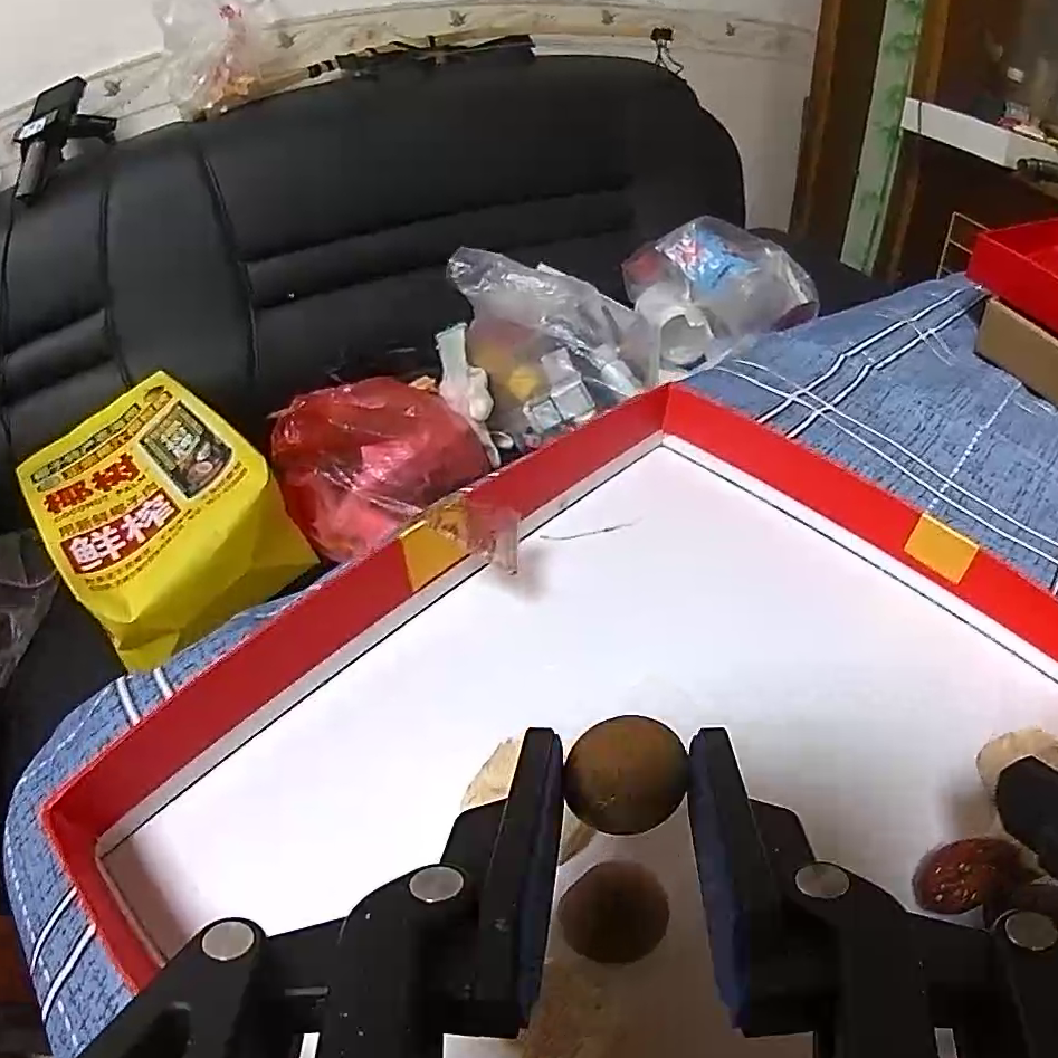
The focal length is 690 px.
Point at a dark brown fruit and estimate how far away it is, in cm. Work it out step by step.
Location: (628, 764)
Edges: (625, 715), (625, 833)
Span in the image = 833 − 715 = 118 px
Physical span ≈ 2.1 cm
Depth = focal length × physical span ÷ span in the image = 690 × 2.1 ÷ 118 = 12.3 cm
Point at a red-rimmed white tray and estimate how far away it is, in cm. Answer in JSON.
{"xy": [708, 573], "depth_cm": 23.3}
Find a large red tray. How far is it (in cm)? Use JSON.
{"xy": [1050, 250], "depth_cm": 48.8}
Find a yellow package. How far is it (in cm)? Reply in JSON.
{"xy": [162, 523], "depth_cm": 54.4}
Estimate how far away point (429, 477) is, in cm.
65.1
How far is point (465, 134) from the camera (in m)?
0.858
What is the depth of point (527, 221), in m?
0.960
